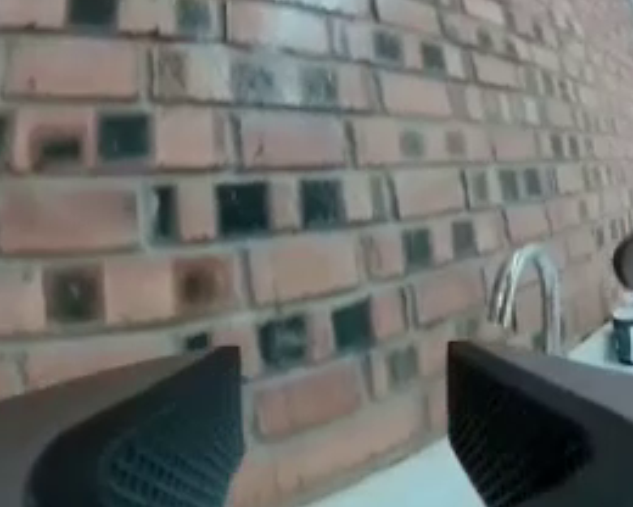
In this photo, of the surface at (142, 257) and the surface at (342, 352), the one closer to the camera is the surface at (142, 257).
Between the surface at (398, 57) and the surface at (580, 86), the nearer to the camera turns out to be the surface at (398, 57).
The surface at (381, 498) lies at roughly 36.3 cm from the camera.
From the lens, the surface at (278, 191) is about 33.6 cm away.
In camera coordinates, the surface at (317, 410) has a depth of 35.6 cm.
